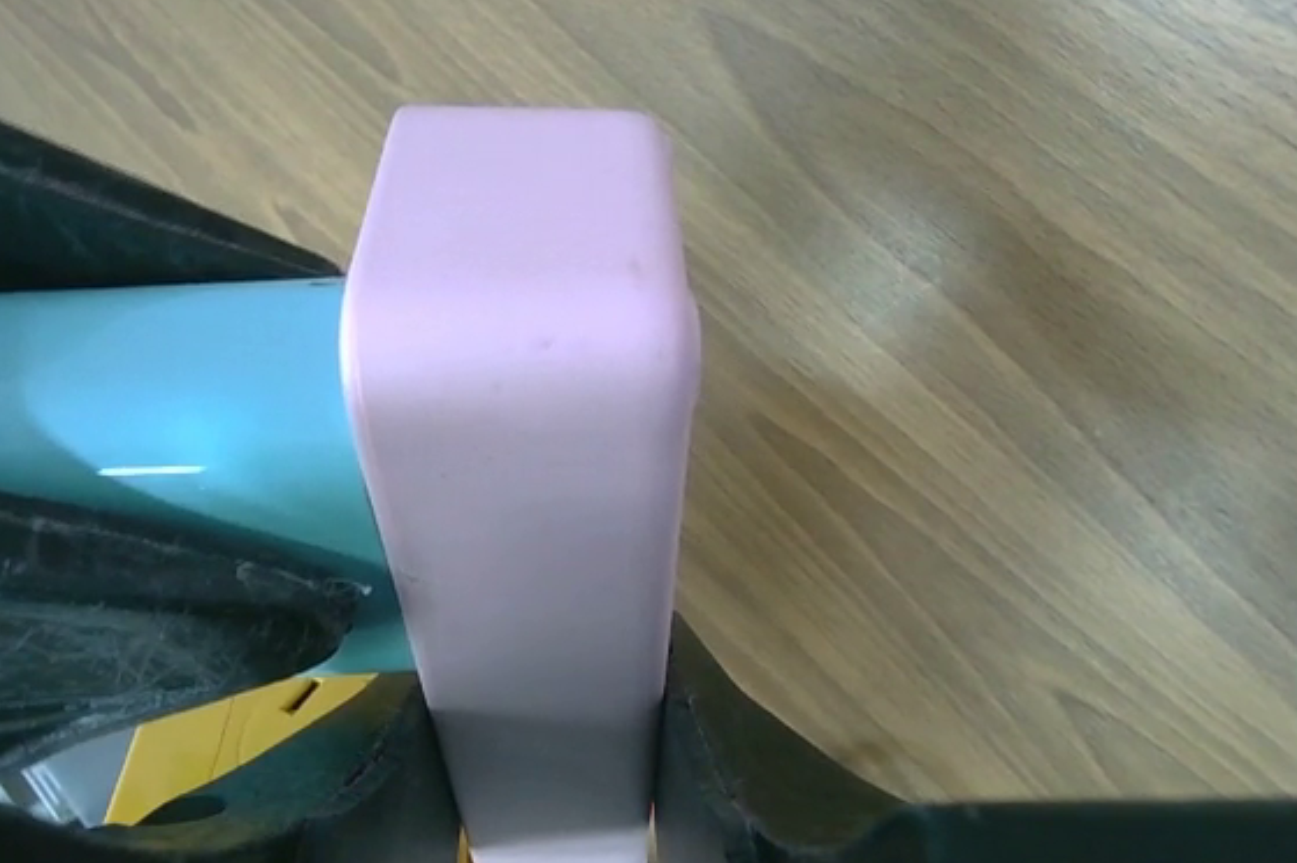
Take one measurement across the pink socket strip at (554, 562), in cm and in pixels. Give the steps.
Real size ≈ 2.7 cm
Edges: (390, 562), (674, 562)
Apparent size = 674 − 390 = 284 px
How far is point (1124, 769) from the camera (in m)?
0.212
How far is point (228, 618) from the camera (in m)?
0.078
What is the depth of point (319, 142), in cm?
30.2
